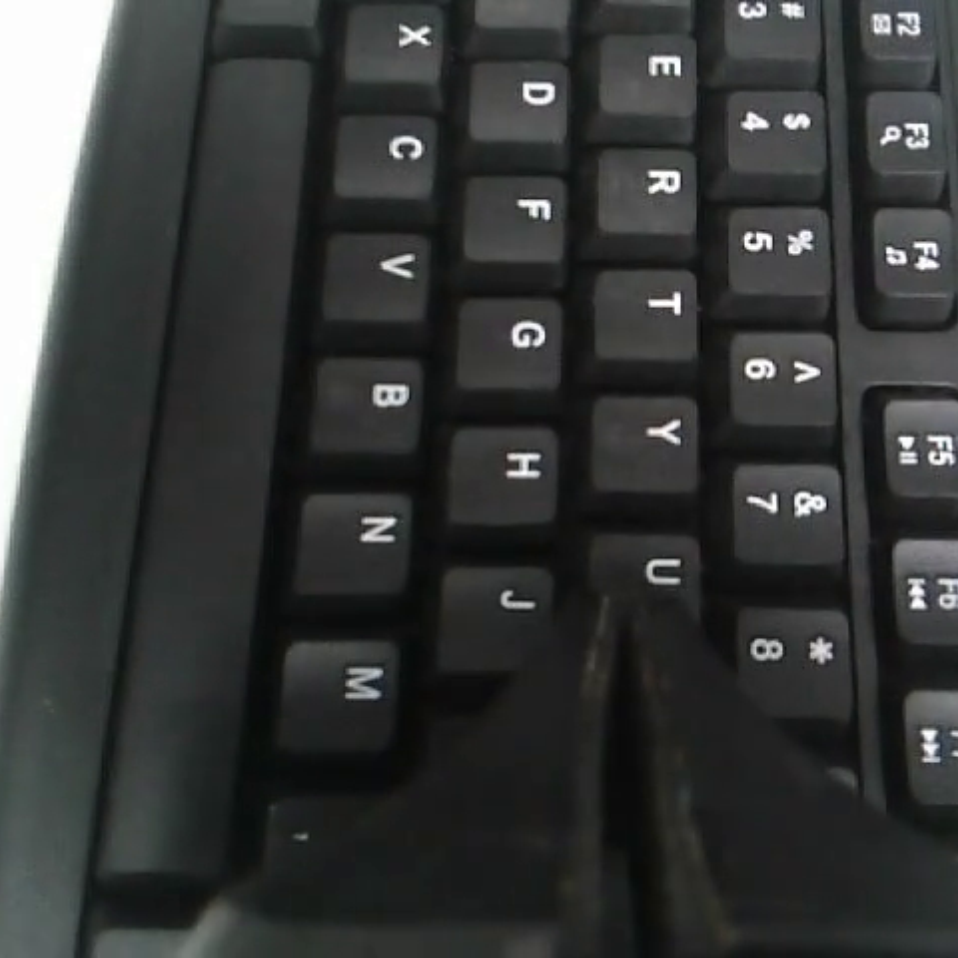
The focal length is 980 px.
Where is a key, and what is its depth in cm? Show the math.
Pixel: (643, 94)
Opposite edges: (595, 90), (695, 90)
Size in pixels = 695 - 595 = 100 px
True size ≈ 1.5 cm
Distance from the camera = focal length * true size / size in pixels = 980 * 1.5 / 100 = 14.7 cm
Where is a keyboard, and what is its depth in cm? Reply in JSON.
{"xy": [476, 310], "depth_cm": 13.6}
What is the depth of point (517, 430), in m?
0.13
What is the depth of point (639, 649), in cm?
9.9
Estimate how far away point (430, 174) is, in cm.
14.2
